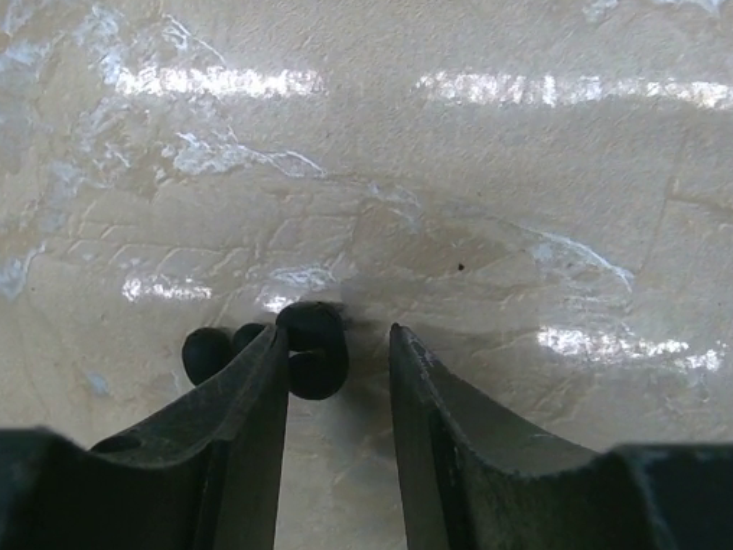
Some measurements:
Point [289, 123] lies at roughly 152 mm from the camera.
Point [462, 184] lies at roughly 146 mm from the camera.
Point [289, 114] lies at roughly 152 mm from the camera.
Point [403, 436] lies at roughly 112 mm from the camera.
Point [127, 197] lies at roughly 165 mm from the camera.
